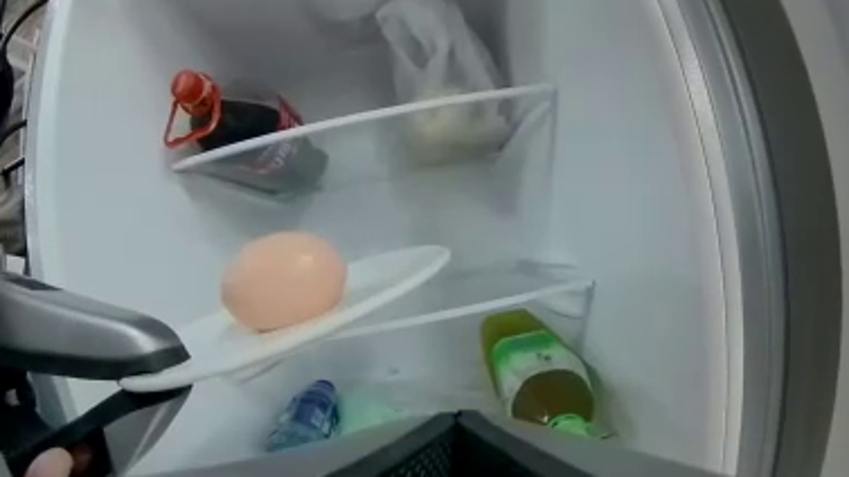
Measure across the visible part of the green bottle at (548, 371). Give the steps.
True span ≈ 9.1 cm
Edge pixels: (495, 390), (581, 361)
Span in the image = √((581 - 495)² + (390 - 361)²) = 91 px
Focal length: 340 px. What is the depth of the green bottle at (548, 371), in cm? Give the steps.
Distance from the camera = focal length · true span / span in the image = 340 · 9.1 / 91 = 34.0 cm
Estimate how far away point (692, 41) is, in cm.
14.4
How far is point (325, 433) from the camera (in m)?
0.370
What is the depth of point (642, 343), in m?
0.260
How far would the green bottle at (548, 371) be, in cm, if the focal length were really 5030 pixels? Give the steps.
Distance from the camera = focal length · true span / span in the image = 5030 · 9.1 / 91 = 503.0 cm
